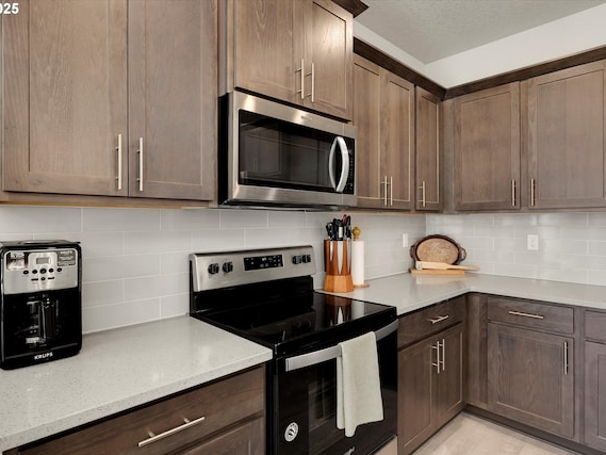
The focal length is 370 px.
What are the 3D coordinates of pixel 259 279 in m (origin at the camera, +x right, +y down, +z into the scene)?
(-0.22, 0.26, 1.85)

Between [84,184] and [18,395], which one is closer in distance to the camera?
[18,395]

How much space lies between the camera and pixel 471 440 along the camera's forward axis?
2174mm

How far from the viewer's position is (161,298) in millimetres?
1597

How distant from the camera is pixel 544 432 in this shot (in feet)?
6.96

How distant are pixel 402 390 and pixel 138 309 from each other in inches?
51.3

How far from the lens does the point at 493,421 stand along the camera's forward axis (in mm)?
2339

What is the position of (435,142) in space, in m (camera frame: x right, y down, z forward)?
(0.98, -0.63, 2.71)

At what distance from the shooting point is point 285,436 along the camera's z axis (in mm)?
1239

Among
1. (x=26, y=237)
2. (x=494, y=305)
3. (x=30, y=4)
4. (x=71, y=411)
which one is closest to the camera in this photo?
(x=71, y=411)

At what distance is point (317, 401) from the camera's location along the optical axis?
1372 millimetres

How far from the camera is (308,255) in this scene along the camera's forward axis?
2113 mm

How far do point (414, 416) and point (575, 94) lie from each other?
2.10 metres

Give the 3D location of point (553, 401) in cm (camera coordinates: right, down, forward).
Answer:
(142, 98, 206)

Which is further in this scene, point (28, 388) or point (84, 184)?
point (84, 184)

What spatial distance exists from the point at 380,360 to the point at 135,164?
1275mm

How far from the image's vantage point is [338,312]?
5.42 ft

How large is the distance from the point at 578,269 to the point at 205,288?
95.5 inches

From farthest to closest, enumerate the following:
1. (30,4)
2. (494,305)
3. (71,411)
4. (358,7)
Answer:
(494,305) → (358,7) → (30,4) → (71,411)

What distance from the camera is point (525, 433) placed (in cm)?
222

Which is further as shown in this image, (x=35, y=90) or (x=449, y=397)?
(x=449, y=397)

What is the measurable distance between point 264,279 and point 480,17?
90.2 inches

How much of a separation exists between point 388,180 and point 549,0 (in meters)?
1.54
